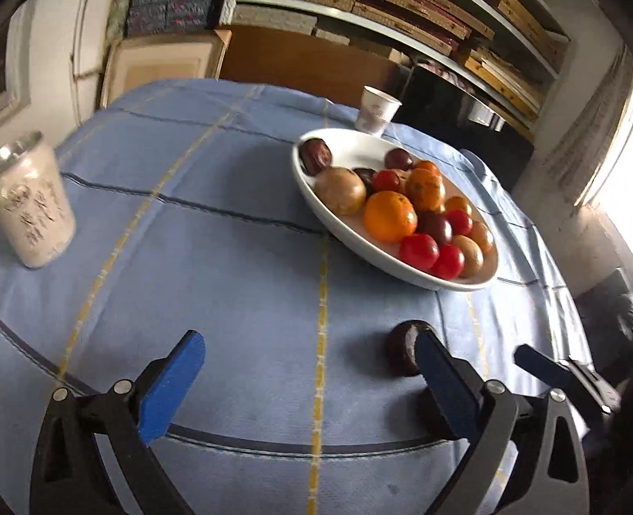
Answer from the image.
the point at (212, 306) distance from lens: 15.1 cm.
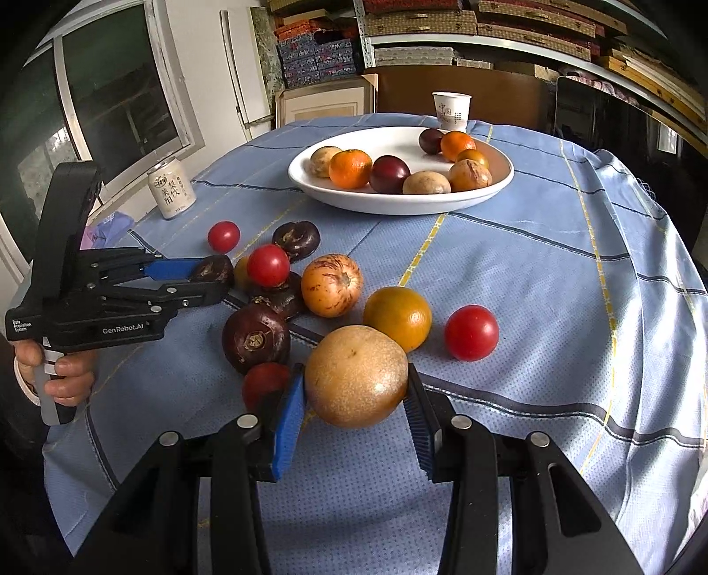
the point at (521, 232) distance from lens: 21.1 cm.
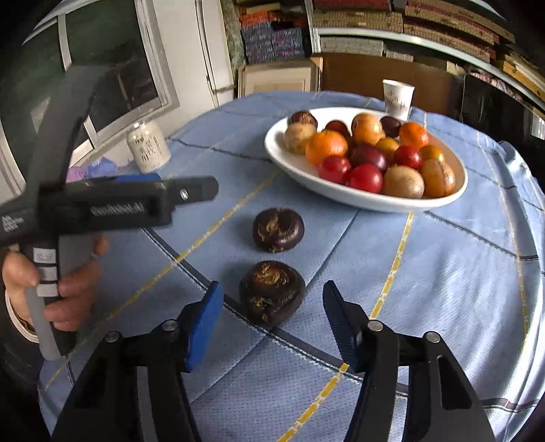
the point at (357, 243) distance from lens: 16.2 cm.
